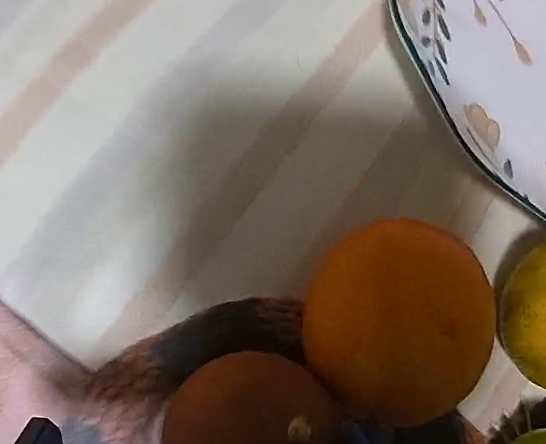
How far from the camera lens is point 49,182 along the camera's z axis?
0.137 m

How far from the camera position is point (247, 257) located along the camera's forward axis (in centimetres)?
14.6

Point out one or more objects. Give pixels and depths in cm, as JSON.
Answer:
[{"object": "striped counter", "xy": [61, 35], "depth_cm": 14.5}, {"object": "brown-orange fruit", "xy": [250, 442], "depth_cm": 9.6}]

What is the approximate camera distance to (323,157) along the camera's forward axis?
15.6cm

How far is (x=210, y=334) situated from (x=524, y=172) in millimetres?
131

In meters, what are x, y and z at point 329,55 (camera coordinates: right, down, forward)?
(0.022, -0.062, 0.163)

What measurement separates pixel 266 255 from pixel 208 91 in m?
0.058

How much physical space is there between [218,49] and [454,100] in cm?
8.5

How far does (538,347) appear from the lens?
11.4cm

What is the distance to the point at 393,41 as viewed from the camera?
169mm

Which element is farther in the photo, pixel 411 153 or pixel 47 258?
pixel 411 153

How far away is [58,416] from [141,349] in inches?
1.42

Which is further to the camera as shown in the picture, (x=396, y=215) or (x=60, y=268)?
(x=396, y=215)

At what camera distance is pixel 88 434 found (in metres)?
0.127

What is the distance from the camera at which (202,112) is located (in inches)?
5.91

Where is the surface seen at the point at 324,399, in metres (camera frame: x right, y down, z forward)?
(0.014, 0.045, 0.112)

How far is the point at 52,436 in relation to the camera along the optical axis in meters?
0.092
